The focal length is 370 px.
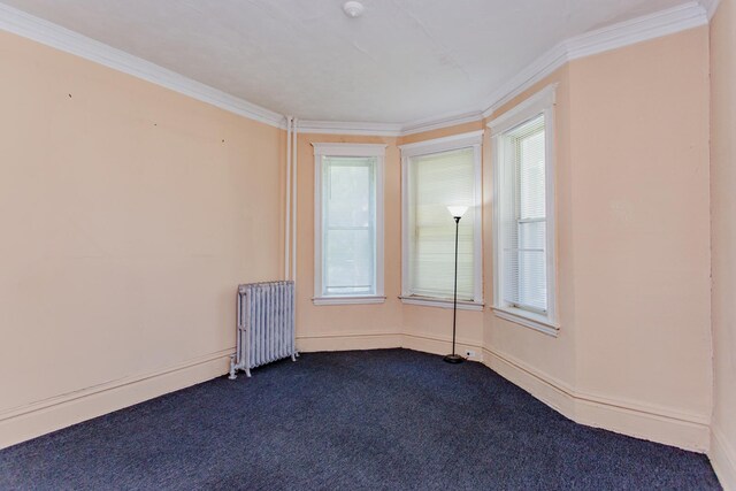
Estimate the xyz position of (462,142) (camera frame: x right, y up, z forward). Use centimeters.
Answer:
(104, 114, 409)

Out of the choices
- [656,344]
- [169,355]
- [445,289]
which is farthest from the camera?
[445,289]

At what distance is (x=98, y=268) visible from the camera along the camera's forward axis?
2.75 meters

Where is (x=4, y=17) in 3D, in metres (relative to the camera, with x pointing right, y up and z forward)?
(-2.29, 1.43, 2.33)

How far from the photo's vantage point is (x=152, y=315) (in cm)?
307

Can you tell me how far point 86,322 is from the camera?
2689mm

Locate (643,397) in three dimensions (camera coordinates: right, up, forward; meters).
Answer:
(1.81, -1.00, 2.44)

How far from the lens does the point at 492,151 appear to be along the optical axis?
12.2 feet

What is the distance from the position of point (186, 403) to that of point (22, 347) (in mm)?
1135

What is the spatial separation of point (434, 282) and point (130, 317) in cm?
302

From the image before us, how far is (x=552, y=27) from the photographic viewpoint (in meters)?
2.49

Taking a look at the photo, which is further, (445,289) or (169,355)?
(445,289)

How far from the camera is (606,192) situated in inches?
101

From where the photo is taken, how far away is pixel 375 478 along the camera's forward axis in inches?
78.4

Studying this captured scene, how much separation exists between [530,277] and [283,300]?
8.06ft

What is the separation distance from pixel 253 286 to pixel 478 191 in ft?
8.34

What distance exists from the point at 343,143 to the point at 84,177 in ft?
8.44

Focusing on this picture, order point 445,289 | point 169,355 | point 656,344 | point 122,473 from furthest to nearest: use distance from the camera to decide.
point 445,289
point 169,355
point 656,344
point 122,473

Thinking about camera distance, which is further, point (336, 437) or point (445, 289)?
point (445, 289)

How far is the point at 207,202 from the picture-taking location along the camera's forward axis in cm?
350

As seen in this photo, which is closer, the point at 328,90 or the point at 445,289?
the point at 328,90

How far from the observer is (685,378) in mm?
2318

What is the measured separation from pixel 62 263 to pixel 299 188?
2.35 meters
